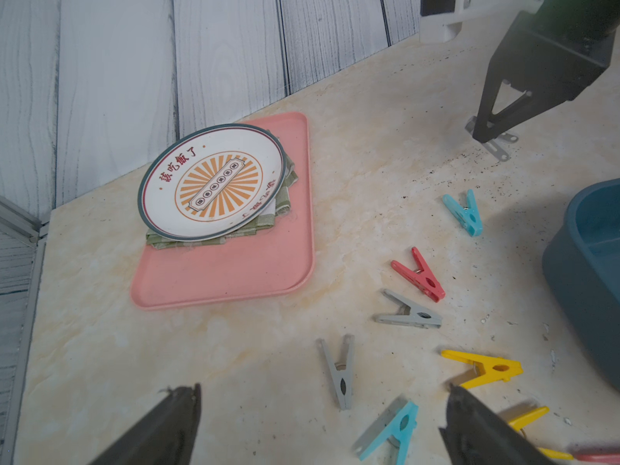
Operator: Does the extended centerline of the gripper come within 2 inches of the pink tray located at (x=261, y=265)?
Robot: no
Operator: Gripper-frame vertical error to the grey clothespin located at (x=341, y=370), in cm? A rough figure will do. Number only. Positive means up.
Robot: -10
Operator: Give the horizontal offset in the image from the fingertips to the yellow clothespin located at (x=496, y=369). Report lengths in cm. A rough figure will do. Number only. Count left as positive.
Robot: -15
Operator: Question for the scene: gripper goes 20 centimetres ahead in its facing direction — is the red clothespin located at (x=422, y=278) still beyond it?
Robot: no
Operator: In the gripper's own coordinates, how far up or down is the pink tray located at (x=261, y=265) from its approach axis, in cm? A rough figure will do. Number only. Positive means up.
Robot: -7
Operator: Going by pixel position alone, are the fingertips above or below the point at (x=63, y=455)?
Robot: above
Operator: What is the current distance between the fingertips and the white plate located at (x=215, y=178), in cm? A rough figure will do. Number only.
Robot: 33
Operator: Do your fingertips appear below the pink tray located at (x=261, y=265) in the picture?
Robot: yes
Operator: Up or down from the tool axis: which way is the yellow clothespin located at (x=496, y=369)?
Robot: down
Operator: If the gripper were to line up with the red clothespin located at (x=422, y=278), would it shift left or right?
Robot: right
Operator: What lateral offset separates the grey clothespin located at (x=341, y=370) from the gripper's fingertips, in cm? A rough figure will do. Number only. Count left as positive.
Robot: -3
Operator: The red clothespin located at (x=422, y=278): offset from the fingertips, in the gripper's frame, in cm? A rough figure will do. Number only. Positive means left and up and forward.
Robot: (-11, -5, 14)
